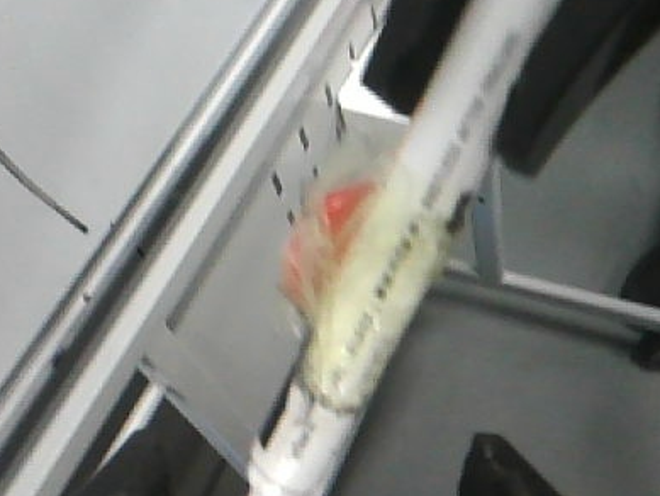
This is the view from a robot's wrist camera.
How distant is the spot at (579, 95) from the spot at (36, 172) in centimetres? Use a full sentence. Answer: Taking depth into account, the spot at (36, 172) and the spot at (579, 95) are 25.8cm apart.
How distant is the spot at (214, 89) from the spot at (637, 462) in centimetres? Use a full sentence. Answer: Taking depth into account, the spot at (637, 462) and the spot at (214, 89) are 84.6cm apart.
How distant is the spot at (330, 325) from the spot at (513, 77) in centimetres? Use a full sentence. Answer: Taking depth into account, the spot at (513, 77) and the spot at (330, 325) are 4.8cm apart.
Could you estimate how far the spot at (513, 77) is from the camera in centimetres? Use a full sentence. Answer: The spot at (513, 77) appears at a camera distance of 12.0cm.
